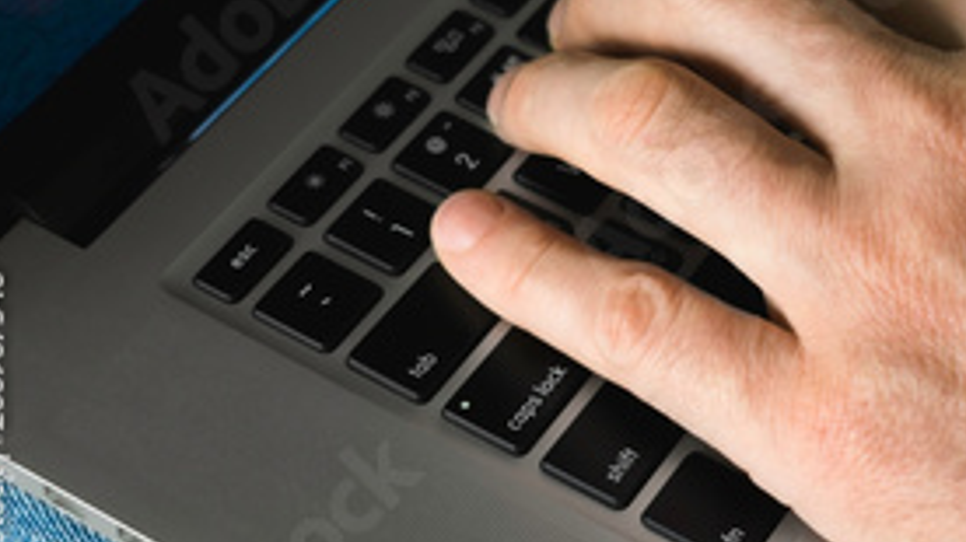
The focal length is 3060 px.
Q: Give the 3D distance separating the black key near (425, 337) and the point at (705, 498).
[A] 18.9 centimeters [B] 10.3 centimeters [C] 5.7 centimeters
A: [C]
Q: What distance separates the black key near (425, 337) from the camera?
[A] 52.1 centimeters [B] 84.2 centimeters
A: [A]
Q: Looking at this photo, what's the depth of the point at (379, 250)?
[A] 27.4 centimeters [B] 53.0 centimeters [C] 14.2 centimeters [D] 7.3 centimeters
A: [B]
